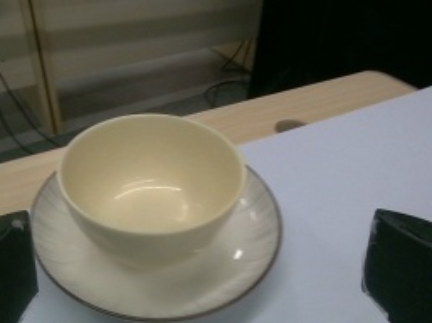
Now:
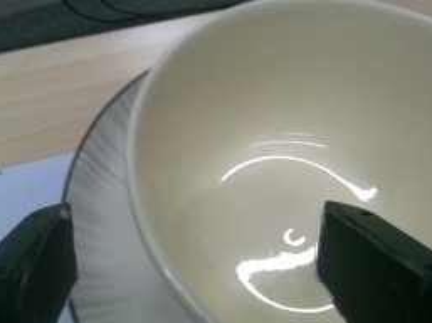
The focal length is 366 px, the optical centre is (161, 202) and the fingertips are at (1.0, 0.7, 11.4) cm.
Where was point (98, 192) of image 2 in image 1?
[50, 216]
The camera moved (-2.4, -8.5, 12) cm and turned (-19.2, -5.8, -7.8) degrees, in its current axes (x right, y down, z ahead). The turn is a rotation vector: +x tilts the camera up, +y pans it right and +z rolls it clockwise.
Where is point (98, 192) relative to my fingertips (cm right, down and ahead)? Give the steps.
Match in image 1: (50, 216)
Lens distortion: small
Corrected for the turn = (50, 216) rotated by (19.2, 5.8, 7.8) degrees = (93, 78)
Parallax in y = 78 - 192 = -114 px
Pixels from centre = 78 - 202 = -124 px
Depth = (focal length * move down - pixels from centre * move ahead) / parallax = (366 * (-8.5) - (-124) * 12) / (-114) = (-3111 - (-1488)) / (-114) = -1623 / (-114) = 14.2 cm
Right of the camera = (x - centre x) * depth / focal length = (98 - 161) * 14.2 / 366 = -2.4 cm
Down from the camera = (y - centre y) * depth / focal length = (192 - 202) * 14.2 / 366 = -0.4 cm
From the fingertips = (right, down, depth) - fingertips = (-2.4, -0.4, 14.2) - (1.0, 0.7, 11.4) = (-3.4, -1.1, 2.8) cm
Between the fingers? no
